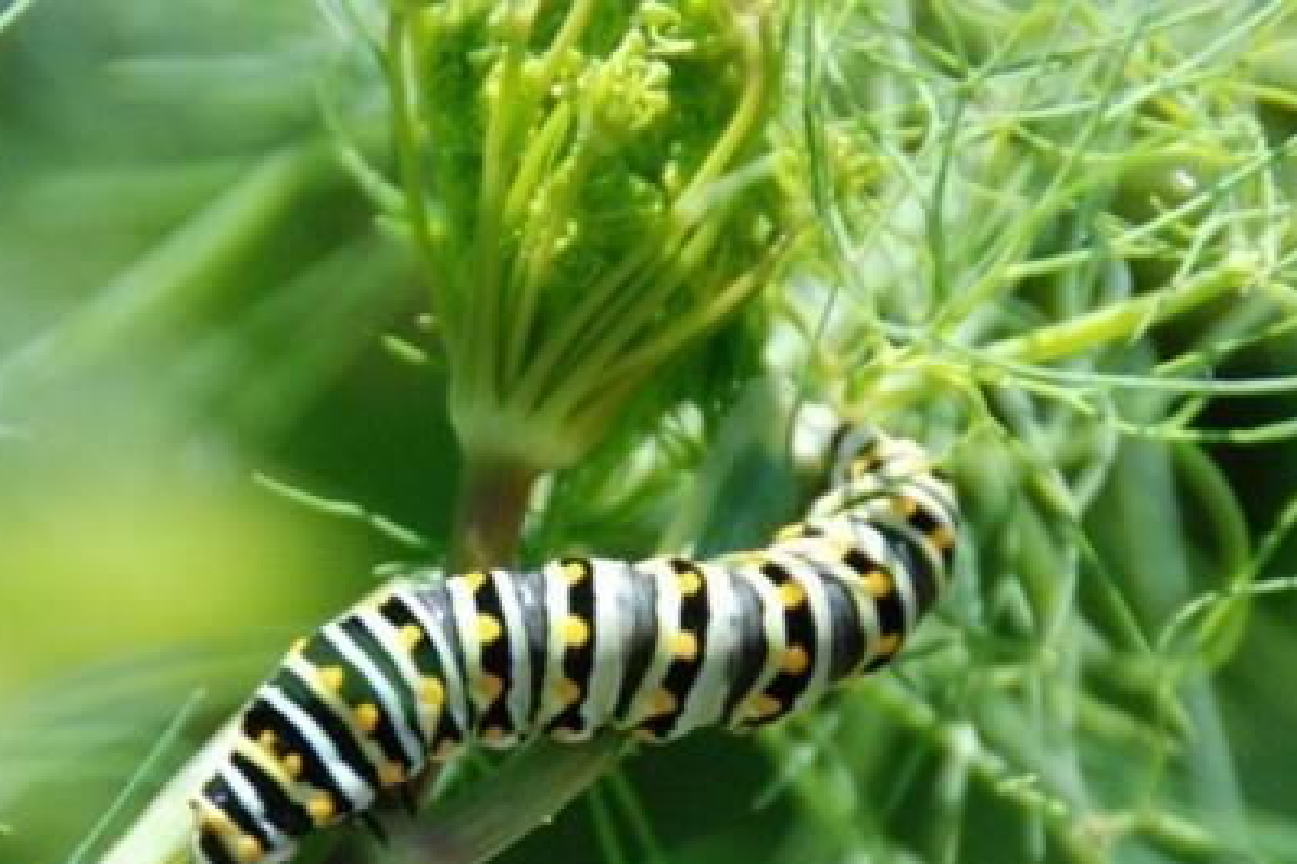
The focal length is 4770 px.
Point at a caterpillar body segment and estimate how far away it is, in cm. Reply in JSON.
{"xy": [578, 653], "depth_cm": 21.0}
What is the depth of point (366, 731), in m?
0.21
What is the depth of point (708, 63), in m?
0.21
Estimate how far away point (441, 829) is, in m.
0.21
